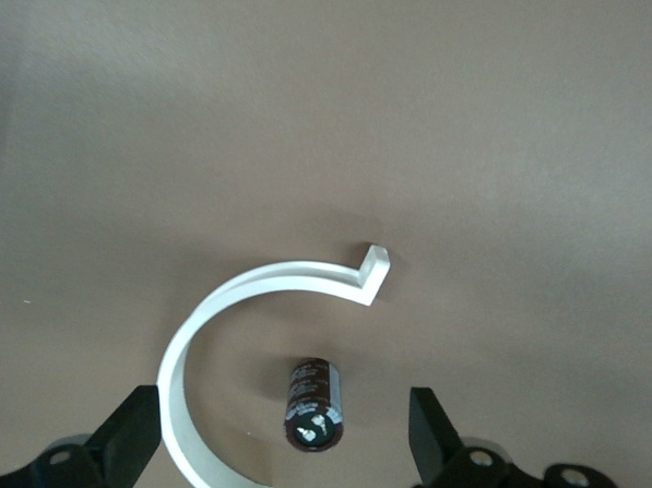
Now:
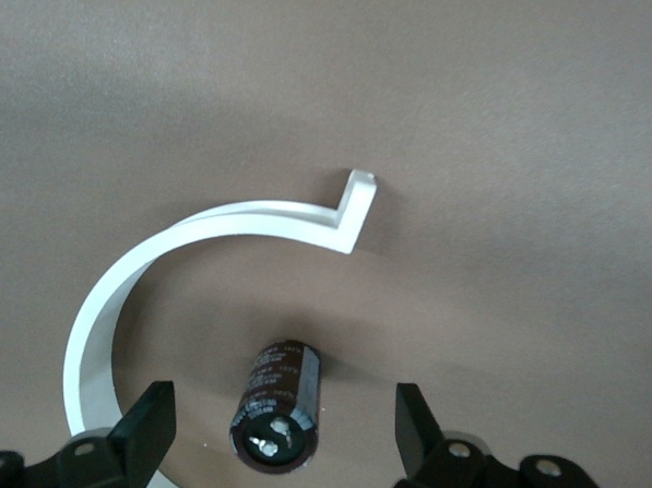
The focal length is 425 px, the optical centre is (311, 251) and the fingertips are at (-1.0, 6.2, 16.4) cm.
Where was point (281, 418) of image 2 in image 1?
[320, 415]
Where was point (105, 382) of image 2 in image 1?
[180, 387]
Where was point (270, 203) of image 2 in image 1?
[305, 263]
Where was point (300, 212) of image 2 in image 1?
[330, 271]
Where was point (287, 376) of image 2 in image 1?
[322, 386]
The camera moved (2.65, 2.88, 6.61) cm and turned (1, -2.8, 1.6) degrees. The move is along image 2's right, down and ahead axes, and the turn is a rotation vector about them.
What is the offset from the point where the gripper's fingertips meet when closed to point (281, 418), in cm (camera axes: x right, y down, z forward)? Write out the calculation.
Match in image 1: (320, 415)
Lens distortion: small
With the camera's turn undone = (320, 415) rotated by (-1, 2.8, -1.6) degrees = (346, 423)
Parallax in x = 346 - 281 = 65 px
Pixels from centre = 346 - 311 = 35 px
Depth = (focal length * move right - pixels from centre * move ahead) / parallax = (425 * 2.65 - 35 * 6.61) / 65 = (1126.25 - 231.35) / 65 = 894.9 / 65 = 13.8 cm
Right of the camera = (x - centre x) * depth / focal length = (281 - 311) * 13.8 / 425 = -1.0 cm
Down from the camera = (y - centre y) * depth / focal length = (418 - 251) * 13.8 / 425 = 5.4 cm
From the fingertips = (right, down, depth) - fingertips = (-1.0, 5.4, 13.8) - (-1.0, 6.2, 16.4) = (0.0, -0.8, -2.6) cm
Would the fingertips close on that exact spot? maybe
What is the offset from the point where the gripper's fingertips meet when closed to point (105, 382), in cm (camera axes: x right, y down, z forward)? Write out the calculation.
Match in image 1: (180, 387)
Lens distortion: small
With the camera's turn undone = (180, 387) rotated by (-1, 2.8, -1.6) degrees = (206, 397)
Parallax in x = 206 - 105 = 101 px
Pixels from centre = 206 - 311 = -105 px
Depth = (focal length * move right - pixels from centre * move ahead) / parallax = (425 * 2.65 - (-105) * 6.61) / 101 = (1126.25 - (-694.05)) / 101 = 1820.3 / 101 = 18.0 cm
Right of the camera = (x - centre x) * depth / focal length = (105 - 311) * 18.0 / 425 = -8.7 cm
Down from the camera = (y - centre y) * depth / focal length = (382 - 251) * 18.0 / 425 = 5.5 cm
From the fingertips = (right, down, depth) - fingertips = (-8.7, 5.5, 18.0) - (-1.0, 6.2, 16.4) = (-7.7, -0.7, 1.6) cm
Would the fingertips close on that exact spot? no
